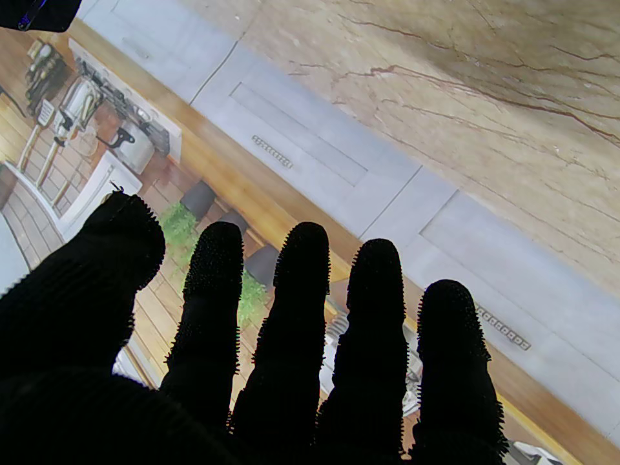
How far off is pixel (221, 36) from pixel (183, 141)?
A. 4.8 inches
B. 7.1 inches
B
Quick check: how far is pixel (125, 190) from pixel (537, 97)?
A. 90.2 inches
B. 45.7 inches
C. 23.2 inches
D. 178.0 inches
C
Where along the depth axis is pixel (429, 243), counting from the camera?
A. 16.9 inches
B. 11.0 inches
A
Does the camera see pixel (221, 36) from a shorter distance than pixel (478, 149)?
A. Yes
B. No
B
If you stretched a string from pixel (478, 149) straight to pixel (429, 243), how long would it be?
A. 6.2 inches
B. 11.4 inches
A
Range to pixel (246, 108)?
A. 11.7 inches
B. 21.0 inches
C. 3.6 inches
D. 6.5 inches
B
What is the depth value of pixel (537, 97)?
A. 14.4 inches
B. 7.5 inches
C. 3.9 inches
B
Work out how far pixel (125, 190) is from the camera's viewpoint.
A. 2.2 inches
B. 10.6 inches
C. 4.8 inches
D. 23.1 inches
D
